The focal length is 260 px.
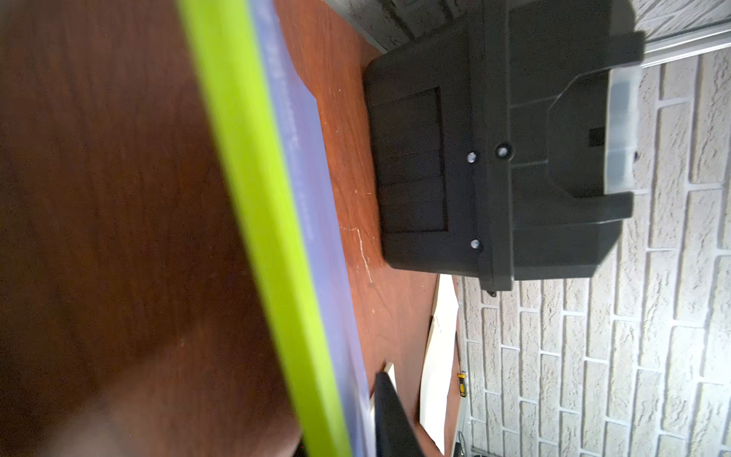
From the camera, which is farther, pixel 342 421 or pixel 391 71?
pixel 391 71

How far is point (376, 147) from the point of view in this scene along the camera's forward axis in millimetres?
235

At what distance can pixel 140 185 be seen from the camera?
8.8 centimetres

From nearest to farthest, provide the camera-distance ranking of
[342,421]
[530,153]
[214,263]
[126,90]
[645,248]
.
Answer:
1. [342,421]
2. [126,90]
3. [214,263]
4. [530,153]
5. [645,248]

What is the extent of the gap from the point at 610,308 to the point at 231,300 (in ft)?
2.623

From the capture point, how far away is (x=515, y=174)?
18.1 centimetres

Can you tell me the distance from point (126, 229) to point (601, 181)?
252mm

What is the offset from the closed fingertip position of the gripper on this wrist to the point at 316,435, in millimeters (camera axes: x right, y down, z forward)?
(-10, -9, -39)

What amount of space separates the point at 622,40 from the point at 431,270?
0.612ft

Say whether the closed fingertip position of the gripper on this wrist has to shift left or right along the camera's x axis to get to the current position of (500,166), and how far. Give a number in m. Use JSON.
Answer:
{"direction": "right", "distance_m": 0.099}

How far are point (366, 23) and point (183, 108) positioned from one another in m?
0.226

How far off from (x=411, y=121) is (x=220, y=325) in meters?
0.188

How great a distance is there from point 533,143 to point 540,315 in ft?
2.128

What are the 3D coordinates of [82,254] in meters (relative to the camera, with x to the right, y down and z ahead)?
(-0.082, 0.005, 0.075)

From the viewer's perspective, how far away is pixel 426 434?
1.273ft

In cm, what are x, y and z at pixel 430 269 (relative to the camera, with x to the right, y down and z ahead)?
(6.5, 3.1, 24.0)

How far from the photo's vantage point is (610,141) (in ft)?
0.532

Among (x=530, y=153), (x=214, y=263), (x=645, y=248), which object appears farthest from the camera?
(x=645, y=248)

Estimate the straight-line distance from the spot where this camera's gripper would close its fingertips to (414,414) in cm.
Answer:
31.0

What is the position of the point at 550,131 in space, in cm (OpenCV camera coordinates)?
(12.7, -6.4, 17.0)

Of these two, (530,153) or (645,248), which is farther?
(645,248)

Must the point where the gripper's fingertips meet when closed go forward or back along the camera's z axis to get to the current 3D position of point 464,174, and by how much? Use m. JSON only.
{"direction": "forward", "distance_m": 0.101}

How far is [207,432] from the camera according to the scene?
0.106 metres

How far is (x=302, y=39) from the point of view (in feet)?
0.532

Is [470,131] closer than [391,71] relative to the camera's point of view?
Yes

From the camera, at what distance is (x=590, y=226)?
0.174 meters

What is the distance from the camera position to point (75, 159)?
0.075m
